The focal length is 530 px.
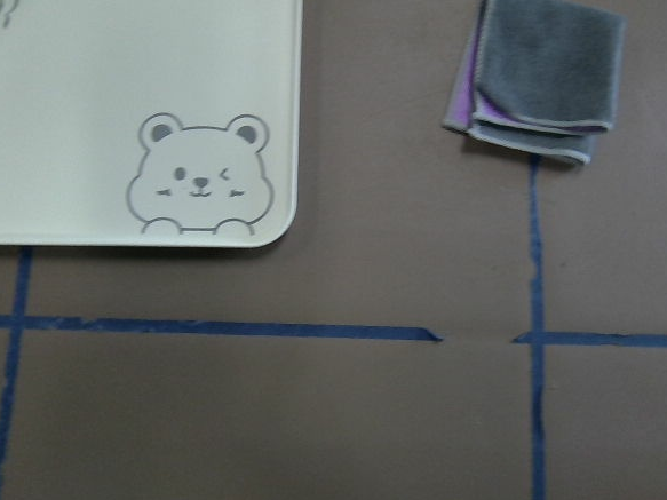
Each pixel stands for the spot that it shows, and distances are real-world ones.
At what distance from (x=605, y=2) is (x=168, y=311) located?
45.2 centimetres

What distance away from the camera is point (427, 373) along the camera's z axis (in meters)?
0.401

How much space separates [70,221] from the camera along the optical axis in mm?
412

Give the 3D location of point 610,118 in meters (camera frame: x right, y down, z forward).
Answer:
(0.216, -0.103, 0.411)

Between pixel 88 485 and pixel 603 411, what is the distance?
38.6 centimetres

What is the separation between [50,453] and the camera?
0.384 m

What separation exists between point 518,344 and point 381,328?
0.107 m

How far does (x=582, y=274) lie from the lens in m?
0.418

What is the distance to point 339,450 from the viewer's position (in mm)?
390

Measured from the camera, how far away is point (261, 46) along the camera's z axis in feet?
1.449

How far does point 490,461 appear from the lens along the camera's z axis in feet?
1.285

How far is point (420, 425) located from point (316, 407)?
0.259 ft

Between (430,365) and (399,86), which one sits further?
(399,86)

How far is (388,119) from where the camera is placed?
43.5 cm

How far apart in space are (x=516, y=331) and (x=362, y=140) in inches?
7.66

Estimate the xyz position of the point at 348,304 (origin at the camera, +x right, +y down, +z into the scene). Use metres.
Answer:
(0.012, 0.043, 0.408)

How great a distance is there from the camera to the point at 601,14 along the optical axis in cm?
44.1

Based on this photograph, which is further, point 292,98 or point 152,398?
point 292,98

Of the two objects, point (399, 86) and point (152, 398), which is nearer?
point (152, 398)

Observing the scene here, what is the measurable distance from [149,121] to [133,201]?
0.221 ft

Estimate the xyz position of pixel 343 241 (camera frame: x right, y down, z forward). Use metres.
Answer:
(0.008, -0.006, 0.417)
